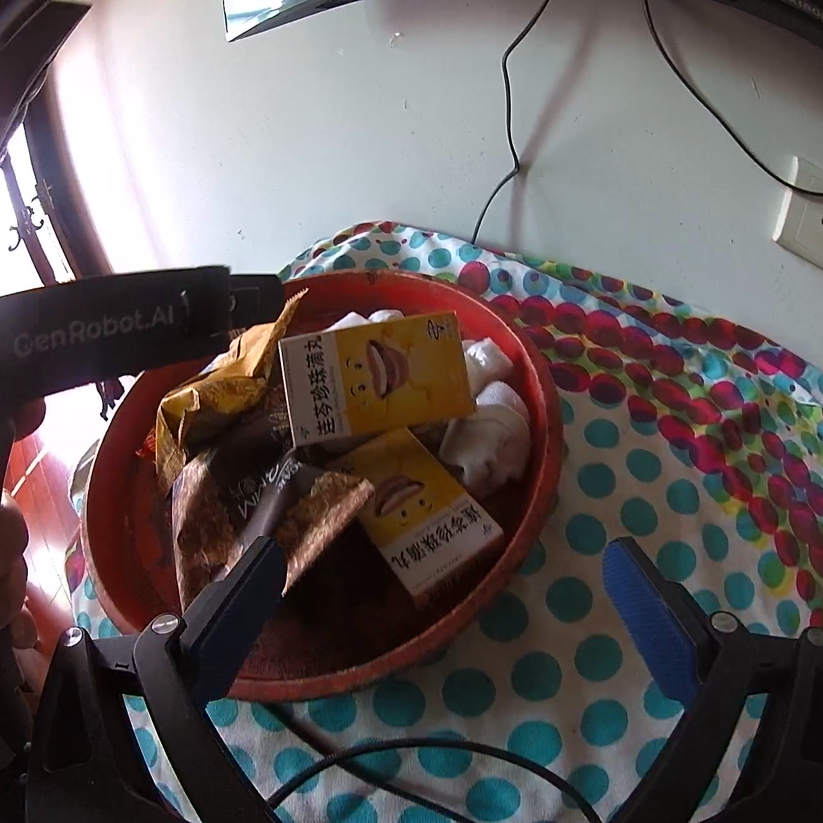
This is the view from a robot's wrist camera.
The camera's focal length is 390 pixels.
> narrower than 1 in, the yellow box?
nope
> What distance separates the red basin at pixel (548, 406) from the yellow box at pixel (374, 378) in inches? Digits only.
3.7
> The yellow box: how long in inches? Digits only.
3.3
